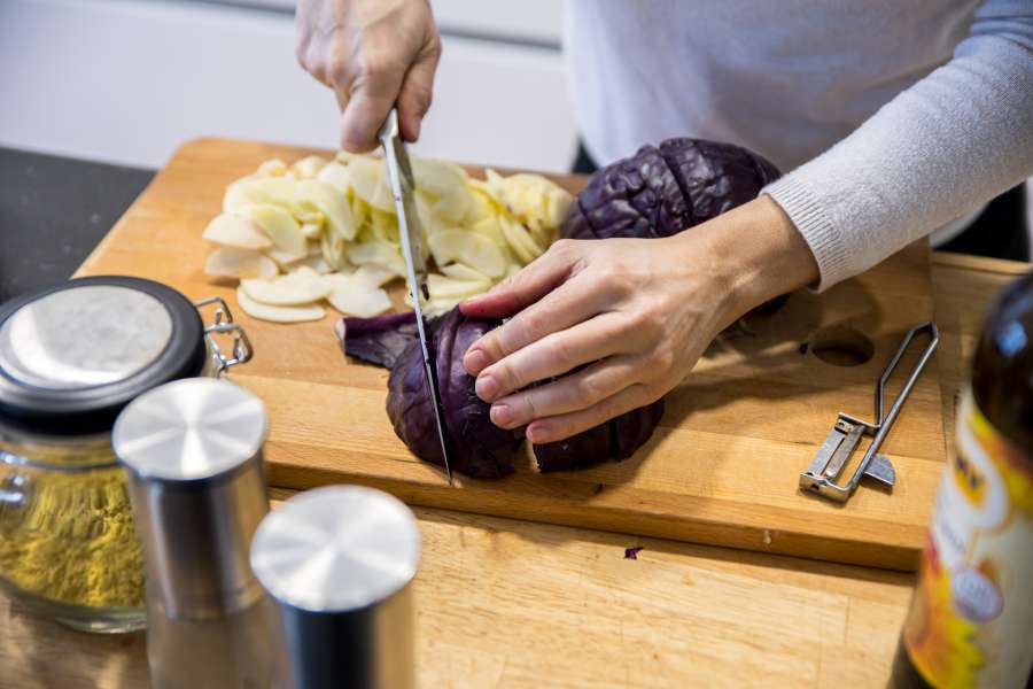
Q: How wide is the shaker cap @ (336, 549), for grasping purposes? In centimetres, please. A rough figure will do. Leave out the unit.
A: 6
Q: How much does the butcher block @ (649, 490) measure along its longest side? In centimetres, please. A rough figure will do. Leave out the unit.
A: 44
Q: Depth estimate for the shaker cap @ (336, 549), please. In centimetres, please. A rough figure will do. Leave out the unit.
A: 59
Q: Depth estimate for the butcher block @ (649, 490), please. In centimetres, please. A rough figure will do. Leave out the unit.
A: 81
